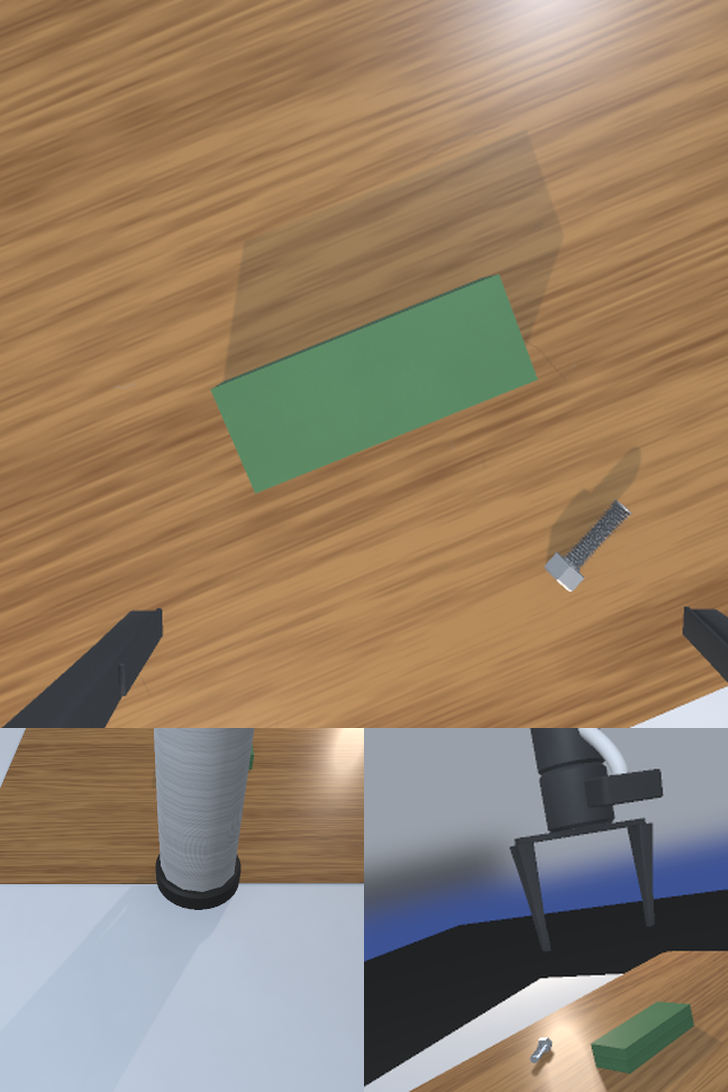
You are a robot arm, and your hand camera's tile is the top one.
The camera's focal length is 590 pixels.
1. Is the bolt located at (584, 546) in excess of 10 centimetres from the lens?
Yes.
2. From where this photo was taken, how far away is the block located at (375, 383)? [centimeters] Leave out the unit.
19.4
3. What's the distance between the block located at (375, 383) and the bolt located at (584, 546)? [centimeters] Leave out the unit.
10.2
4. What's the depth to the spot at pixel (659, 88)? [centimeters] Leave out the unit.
21.1
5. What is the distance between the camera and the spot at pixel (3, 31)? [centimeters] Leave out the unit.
19.9
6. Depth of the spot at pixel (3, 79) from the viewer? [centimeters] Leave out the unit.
20.0
